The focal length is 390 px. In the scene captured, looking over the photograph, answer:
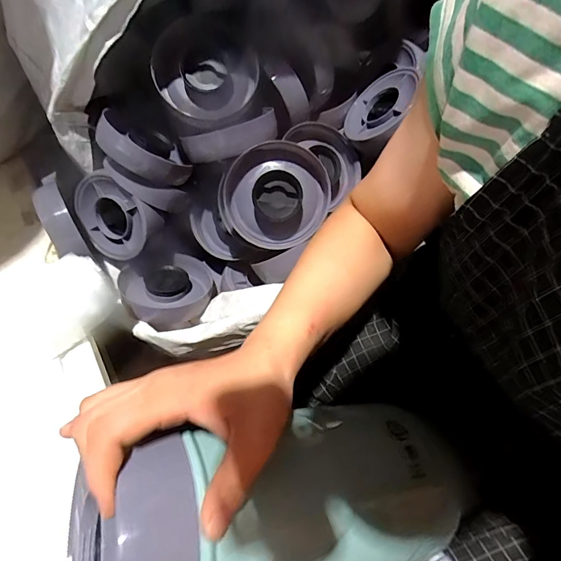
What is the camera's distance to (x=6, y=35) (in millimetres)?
620

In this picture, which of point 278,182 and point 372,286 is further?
point 278,182

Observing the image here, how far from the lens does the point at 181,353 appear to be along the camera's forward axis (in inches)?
24.62

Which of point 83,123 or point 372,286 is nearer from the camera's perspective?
point 372,286

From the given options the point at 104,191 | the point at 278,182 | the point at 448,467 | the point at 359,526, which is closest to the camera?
the point at 359,526

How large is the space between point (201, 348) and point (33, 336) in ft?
0.763

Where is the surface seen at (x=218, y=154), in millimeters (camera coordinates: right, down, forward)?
(-97, -197, 606)

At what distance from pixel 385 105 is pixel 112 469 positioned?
694mm

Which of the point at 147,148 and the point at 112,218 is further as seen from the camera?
the point at 112,218

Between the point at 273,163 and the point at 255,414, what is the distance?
0.454 m

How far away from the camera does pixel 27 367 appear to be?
0.519 meters

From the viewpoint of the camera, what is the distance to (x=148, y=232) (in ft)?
2.142

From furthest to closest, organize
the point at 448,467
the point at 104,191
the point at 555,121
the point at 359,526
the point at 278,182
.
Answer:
the point at 104,191 → the point at 278,182 → the point at 448,467 → the point at 359,526 → the point at 555,121

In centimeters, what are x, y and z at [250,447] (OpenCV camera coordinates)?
(-1.8, 10.0, 23.2)

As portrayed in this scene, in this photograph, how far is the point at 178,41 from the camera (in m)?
0.582

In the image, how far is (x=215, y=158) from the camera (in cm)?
60.9

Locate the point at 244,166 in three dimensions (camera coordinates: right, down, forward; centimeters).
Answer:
(-5.5, -17.4, 59.1)

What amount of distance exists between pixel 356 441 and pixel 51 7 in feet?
2.407

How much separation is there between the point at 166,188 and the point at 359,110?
0.383m

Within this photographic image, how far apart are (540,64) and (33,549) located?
64.4 centimetres

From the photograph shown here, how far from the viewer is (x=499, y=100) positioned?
0.219 meters

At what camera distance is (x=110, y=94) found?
66.5 cm

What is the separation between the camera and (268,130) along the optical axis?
2.022ft
